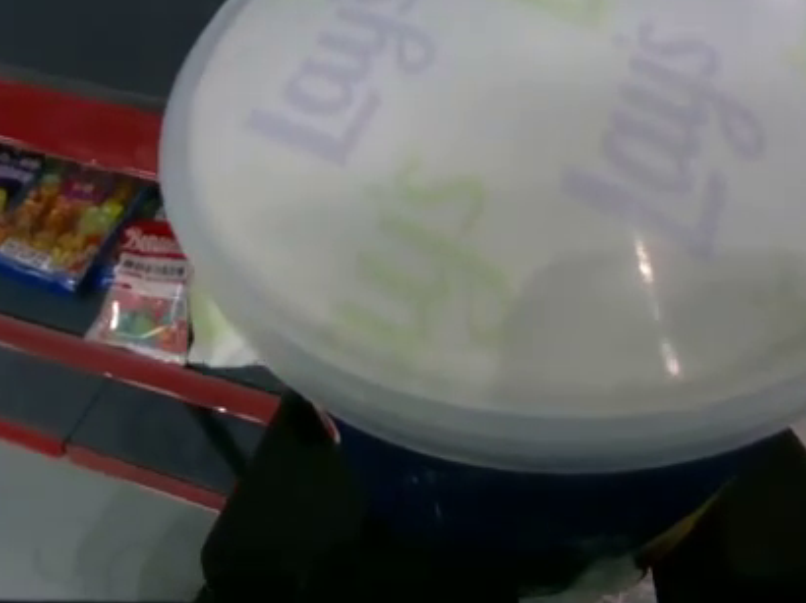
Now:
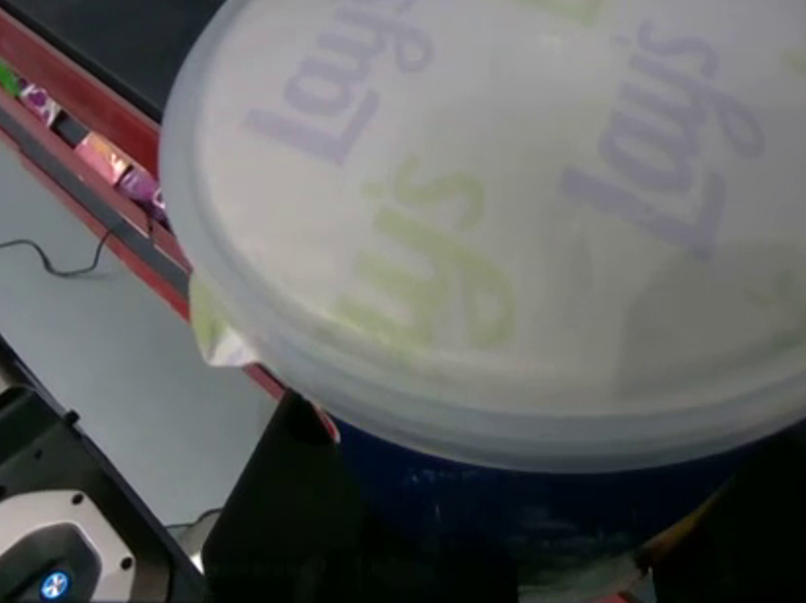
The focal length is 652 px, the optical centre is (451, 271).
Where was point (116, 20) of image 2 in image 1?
out of view
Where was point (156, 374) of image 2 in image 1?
out of view
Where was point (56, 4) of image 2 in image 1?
out of view
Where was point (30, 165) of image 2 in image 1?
out of view
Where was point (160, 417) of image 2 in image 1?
out of view
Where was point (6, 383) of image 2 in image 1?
out of view
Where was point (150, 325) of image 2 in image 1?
out of view
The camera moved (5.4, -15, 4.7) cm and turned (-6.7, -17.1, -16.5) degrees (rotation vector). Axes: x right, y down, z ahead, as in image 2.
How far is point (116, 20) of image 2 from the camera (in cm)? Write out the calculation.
Same point in image 1: out of view, so can't triangulate
Depth ~ 45.8 cm
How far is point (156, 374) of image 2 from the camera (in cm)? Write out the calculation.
Same point in image 1: out of view, so can't triangulate
Depth ~ 131.5 cm
